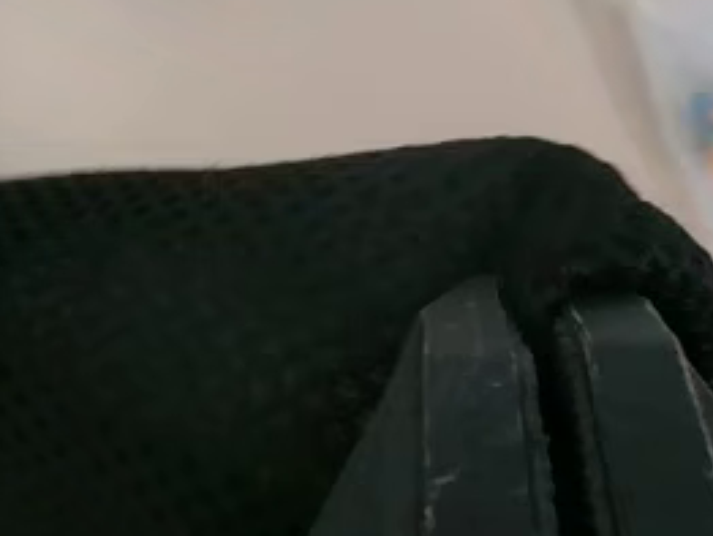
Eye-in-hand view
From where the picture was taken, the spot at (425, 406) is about 70 mm away.
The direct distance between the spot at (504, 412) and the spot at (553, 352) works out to 12 mm.
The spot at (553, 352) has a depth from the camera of 80 mm.
